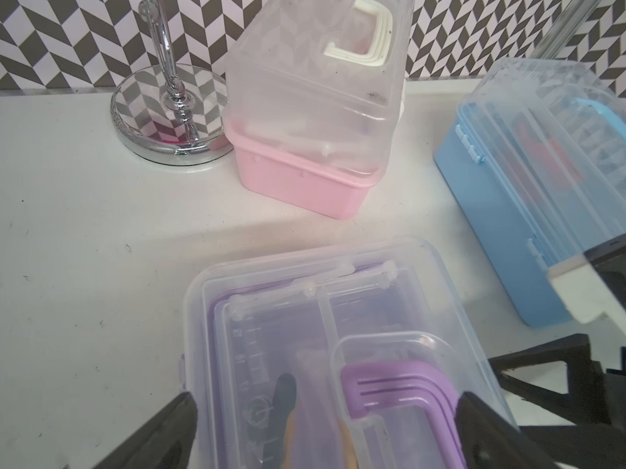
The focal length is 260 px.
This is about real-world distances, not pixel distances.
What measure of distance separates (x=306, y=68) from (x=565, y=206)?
10.39 inches

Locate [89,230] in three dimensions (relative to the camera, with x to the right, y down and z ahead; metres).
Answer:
(-0.218, -0.003, 0.253)

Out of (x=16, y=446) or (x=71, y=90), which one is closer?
(x=16, y=446)

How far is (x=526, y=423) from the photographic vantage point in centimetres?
24.1

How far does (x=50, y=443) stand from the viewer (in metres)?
0.17

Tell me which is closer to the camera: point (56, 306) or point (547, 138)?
point (56, 306)

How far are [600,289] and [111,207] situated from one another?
1.271 feet

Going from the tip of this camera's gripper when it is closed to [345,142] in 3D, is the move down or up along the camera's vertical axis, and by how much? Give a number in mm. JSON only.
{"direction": "up", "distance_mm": 128}

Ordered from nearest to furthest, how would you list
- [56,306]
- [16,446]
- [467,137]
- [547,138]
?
[16,446] → [56,306] → [547,138] → [467,137]

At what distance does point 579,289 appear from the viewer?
0.15 meters

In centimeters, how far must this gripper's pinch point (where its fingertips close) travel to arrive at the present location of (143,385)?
18.0

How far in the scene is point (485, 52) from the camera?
0.53 m

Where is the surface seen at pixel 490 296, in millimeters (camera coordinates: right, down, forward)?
(203, 67, 302)

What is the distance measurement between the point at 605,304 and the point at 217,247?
0.28m

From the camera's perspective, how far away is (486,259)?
0.33 m

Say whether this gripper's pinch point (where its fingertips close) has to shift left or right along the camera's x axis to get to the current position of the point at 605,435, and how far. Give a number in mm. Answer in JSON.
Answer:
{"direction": "right", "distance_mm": 145}

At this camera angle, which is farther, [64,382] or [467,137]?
[467,137]

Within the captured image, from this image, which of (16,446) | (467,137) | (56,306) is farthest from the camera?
(467,137)

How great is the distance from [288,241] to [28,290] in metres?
0.23

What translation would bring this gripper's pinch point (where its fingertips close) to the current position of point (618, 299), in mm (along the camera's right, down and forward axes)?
(159, -23, 43)

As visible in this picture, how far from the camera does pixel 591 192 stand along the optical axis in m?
0.24

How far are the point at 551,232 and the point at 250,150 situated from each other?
11.49 inches

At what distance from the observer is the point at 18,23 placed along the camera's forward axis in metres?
0.29

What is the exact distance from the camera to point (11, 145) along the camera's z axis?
0.29 meters

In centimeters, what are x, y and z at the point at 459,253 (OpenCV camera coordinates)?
(17.8, 2.2, 32.4)

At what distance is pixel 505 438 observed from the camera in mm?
65

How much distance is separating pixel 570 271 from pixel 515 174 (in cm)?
16.3
